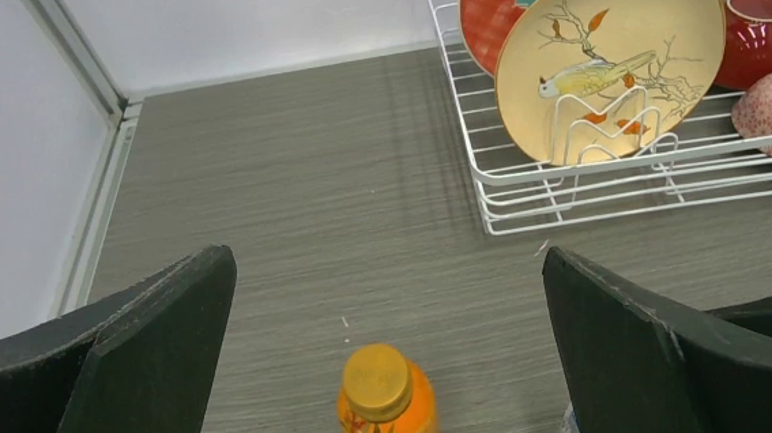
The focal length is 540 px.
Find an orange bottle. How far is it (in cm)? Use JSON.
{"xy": [387, 403], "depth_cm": 29.2}
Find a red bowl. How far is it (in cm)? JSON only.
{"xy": [761, 48], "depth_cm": 52.8}
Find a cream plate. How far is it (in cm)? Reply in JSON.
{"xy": [635, 27], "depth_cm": 44.4}
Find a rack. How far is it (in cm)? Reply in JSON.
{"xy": [625, 184], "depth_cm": 50.8}
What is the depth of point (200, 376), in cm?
12.7
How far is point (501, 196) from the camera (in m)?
0.512
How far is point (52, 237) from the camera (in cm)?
56.9
